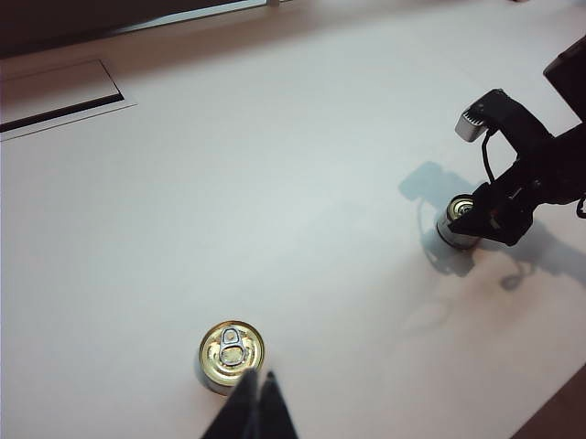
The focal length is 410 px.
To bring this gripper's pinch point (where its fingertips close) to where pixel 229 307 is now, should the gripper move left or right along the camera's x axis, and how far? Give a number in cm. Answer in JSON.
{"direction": "left", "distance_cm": 6.1}

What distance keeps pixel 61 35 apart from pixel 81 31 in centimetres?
2.6

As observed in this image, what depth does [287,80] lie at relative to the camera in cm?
62.6

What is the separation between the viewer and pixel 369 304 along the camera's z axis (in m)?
0.432

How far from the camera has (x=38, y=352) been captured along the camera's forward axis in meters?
0.360

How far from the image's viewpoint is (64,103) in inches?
20.95

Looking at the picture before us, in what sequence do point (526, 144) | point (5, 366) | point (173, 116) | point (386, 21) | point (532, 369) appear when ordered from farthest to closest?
1. point (386, 21)
2. point (173, 116)
3. point (532, 369)
4. point (526, 144)
5. point (5, 366)

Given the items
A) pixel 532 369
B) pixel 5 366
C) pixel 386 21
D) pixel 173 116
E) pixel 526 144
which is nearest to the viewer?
pixel 5 366

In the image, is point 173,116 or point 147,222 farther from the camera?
point 173,116

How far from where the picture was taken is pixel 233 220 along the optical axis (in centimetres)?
46.7

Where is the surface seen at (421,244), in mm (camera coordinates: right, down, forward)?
(141, 28, 486)

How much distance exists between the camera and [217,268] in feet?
1.413

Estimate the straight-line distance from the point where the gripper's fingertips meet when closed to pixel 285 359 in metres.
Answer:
0.306

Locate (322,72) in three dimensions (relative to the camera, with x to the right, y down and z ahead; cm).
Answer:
(3.4, -23.2, 65.1)

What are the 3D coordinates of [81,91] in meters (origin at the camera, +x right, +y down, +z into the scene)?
(-0.288, -0.169, 0.548)

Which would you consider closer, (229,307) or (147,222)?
(229,307)

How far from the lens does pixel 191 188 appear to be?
0.484m

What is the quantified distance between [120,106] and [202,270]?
268mm

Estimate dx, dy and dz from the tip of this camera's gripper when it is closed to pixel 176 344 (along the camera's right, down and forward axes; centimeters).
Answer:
(-10.4, 7.5, 28.6)

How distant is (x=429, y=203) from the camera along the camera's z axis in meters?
0.526

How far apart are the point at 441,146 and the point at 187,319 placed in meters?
0.416

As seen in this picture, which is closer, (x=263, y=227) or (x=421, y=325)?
(x=421, y=325)

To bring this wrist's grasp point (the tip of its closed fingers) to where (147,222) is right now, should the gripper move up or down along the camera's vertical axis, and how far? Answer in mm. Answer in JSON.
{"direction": "up", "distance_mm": 36}

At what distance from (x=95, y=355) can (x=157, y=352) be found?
0.051m

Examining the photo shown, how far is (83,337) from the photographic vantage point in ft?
1.222

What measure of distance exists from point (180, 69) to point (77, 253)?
31.9cm

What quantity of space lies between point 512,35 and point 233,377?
2.710 feet
